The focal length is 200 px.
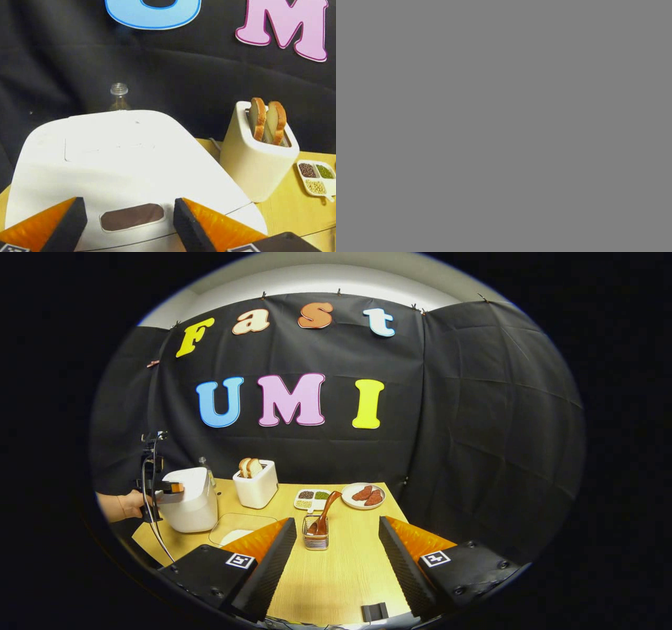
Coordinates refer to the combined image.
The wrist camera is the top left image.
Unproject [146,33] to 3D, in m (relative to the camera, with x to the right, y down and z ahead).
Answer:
(-0.050, -0.292, 0.491)

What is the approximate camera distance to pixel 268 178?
333 mm

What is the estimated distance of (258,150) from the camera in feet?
1.035

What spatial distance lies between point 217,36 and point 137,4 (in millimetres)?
245

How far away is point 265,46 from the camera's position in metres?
0.484

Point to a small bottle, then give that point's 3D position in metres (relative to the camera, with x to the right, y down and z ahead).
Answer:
(118, 94), at (-0.104, -0.076, 0.404)

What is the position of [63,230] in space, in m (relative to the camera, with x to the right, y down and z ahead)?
(-0.060, 0.075, 0.093)

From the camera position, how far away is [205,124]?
63.8 centimetres

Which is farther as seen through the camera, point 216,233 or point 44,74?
point 44,74

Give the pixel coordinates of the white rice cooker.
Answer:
[113, 156]

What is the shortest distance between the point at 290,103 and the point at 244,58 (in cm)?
23.6

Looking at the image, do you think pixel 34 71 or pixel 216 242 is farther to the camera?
pixel 34 71

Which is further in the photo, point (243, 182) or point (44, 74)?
point (44, 74)

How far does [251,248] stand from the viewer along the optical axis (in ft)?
0.242

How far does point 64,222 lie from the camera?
0.099 m

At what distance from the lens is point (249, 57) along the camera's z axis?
0.510 meters

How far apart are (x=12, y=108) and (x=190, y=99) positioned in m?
0.685

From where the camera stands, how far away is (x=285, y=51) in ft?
1.574

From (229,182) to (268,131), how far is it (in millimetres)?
211
